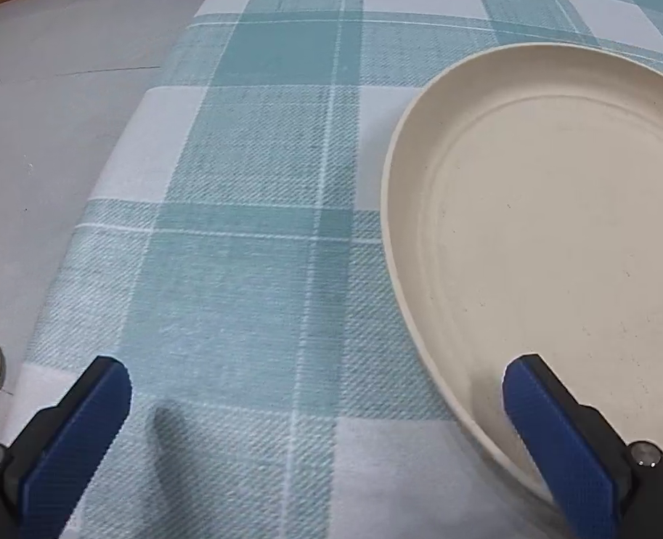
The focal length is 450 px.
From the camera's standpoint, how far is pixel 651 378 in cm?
11.9

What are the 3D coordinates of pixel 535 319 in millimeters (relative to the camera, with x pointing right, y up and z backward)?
(66, -17, -133)

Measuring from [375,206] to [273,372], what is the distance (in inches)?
2.72

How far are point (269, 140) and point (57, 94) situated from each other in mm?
1123

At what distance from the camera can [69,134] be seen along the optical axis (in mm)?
870

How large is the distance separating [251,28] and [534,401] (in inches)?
9.17

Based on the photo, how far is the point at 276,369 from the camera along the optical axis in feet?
0.429

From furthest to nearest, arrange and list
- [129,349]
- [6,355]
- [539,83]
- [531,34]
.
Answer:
[6,355] → [531,34] → [539,83] → [129,349]

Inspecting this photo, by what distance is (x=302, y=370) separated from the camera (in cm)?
13.0

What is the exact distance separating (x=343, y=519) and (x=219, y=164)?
5.38 inches

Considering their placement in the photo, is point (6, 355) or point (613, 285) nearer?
point (613, 285)

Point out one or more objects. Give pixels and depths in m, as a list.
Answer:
- checked tablecloth [292, 155]: 0.173 m

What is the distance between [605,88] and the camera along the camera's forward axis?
6.94 inches

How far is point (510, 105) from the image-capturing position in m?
0.178

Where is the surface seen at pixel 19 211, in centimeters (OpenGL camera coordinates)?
(-65.1, 10.7, -76.3)

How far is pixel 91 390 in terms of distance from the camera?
89mm

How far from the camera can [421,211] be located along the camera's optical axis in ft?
0.496

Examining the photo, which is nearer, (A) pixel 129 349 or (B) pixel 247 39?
(A) pixel 129 349
